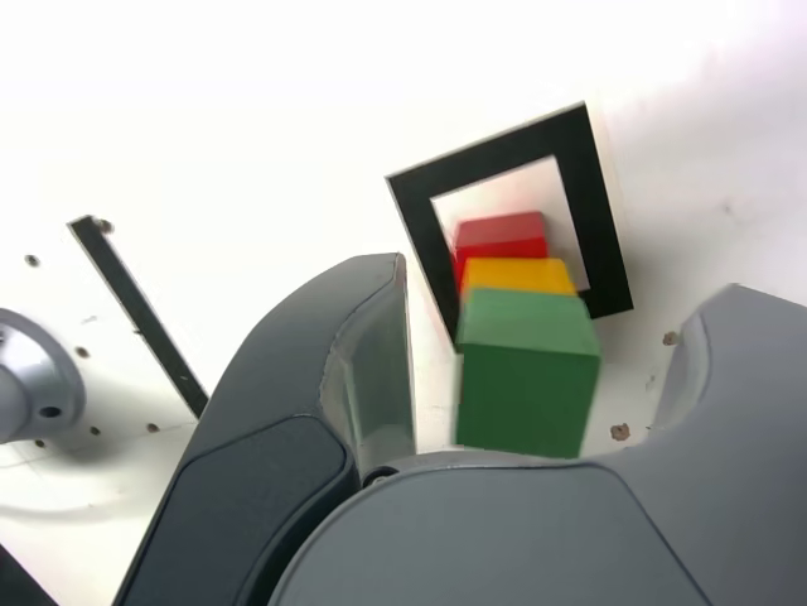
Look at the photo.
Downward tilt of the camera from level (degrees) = 63
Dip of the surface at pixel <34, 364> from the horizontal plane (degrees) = 32
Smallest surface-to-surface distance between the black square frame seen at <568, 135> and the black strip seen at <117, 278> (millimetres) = 172
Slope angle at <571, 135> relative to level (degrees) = 1
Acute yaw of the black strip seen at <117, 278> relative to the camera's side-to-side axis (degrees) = 67
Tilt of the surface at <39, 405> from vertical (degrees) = 55
